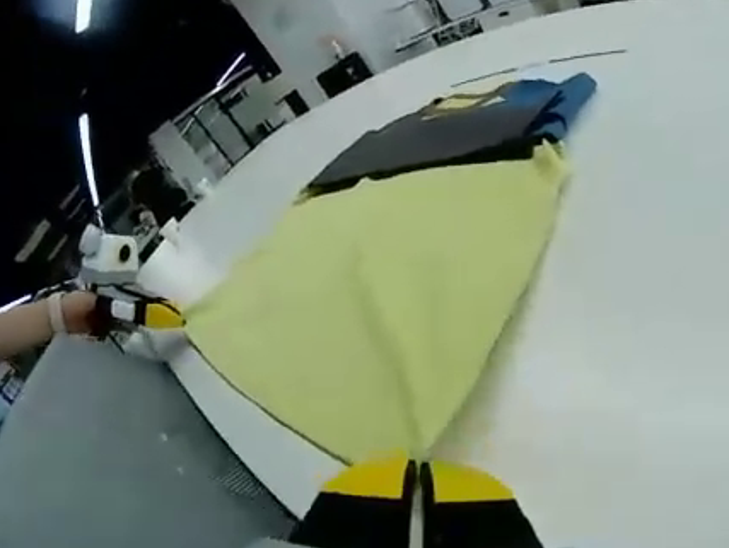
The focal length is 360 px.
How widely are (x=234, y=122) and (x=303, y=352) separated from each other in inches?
243.39

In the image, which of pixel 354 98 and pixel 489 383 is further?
pixel 354 98

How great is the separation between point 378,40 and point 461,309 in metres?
3.062

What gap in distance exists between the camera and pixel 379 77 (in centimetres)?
117.0

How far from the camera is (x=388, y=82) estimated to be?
0.937 m

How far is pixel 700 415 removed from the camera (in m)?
0.072

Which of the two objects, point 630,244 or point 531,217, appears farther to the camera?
point 531,217

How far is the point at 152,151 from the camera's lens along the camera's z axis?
4.938 meters

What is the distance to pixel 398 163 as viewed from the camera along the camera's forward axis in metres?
0.339

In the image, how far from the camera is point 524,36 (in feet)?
1.983

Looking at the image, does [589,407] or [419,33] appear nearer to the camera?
[589,407]

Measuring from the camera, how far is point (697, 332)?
0.090 meters

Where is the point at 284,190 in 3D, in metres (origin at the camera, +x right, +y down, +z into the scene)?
(-0.139, -0.142, 0.596)

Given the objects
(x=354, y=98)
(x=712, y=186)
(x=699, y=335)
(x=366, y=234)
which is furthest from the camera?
(x=354, y=98)

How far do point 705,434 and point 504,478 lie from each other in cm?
7.3

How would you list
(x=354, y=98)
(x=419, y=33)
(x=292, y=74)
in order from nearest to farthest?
(x=354, y=98) < (x=419, y=33) < (x=292, y=74)

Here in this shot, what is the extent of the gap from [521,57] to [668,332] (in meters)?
0.548

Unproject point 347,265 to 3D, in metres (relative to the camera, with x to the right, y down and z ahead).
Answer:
(-0.012, -0.006, 0.258)

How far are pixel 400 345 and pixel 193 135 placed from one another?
633.2cm

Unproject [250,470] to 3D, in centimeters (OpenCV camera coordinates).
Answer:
(-7.0, 11.2, 18.1)

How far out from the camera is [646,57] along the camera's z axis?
266 mm

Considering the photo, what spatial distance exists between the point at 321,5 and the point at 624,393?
10.349 ft

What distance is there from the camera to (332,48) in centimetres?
260.0
